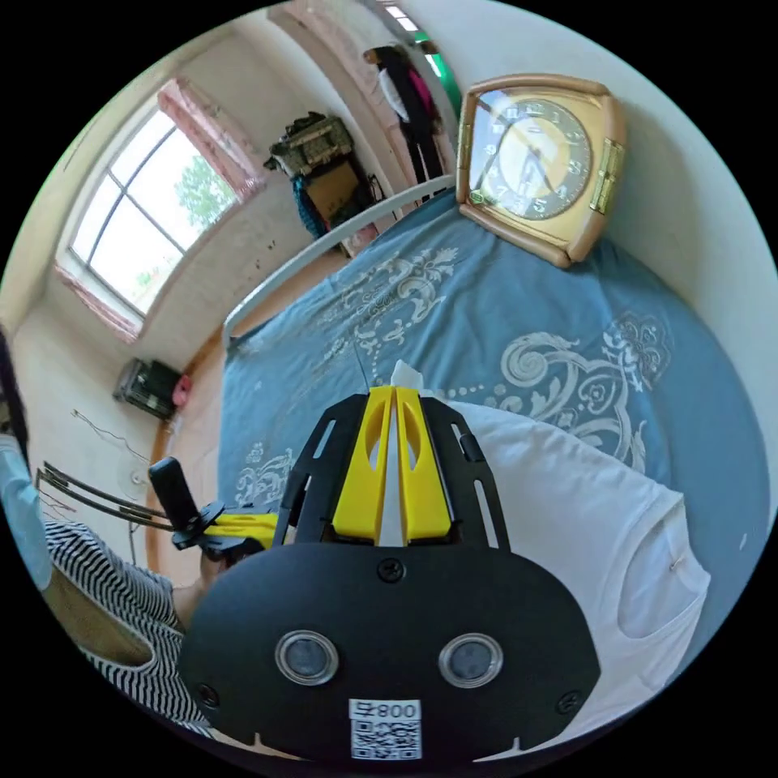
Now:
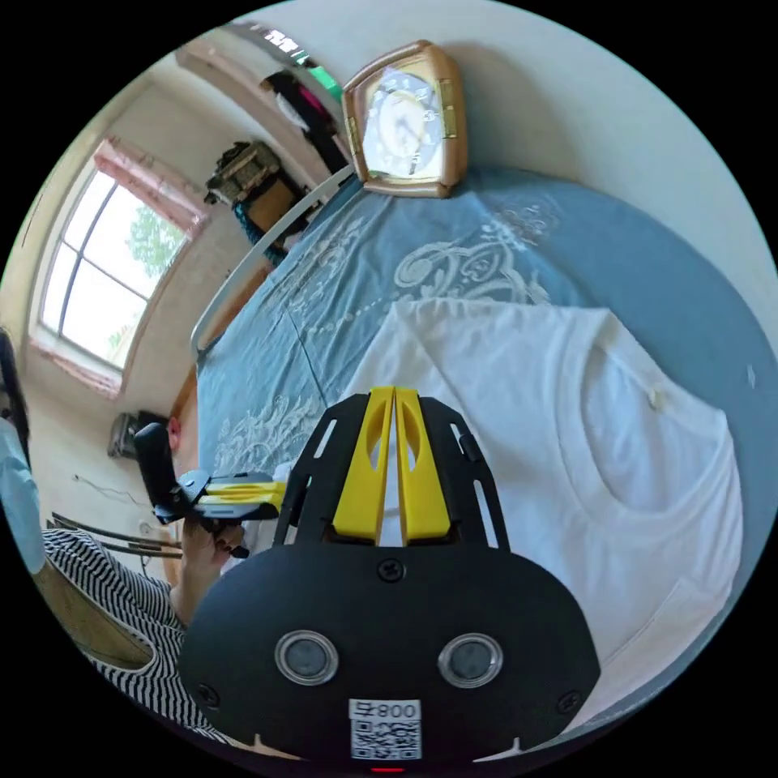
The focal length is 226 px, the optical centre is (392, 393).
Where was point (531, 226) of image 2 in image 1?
[648, 356]
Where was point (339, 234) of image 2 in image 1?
[426, 261]
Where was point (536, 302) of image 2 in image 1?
[634, 459]
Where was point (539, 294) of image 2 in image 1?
[639, 450]
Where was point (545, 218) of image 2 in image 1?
[660, 348]
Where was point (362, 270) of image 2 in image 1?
[460, 331]
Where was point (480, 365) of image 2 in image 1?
[576, 519]
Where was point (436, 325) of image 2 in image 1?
[545, 456]
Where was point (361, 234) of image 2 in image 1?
[457, 275]
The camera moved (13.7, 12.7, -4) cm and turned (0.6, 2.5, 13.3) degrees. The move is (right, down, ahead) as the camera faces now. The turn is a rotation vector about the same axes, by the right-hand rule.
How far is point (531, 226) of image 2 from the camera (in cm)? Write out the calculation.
Match in image 1: (648, 356)
Lens distortion: too large to triangulate
Estimated depth ≈ 25.5 cm
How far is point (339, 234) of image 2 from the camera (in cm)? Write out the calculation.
Match in image 1: (426, 261)
Lens distortion: too large to triangulate
Estimated depth ≈ 55.9 cm
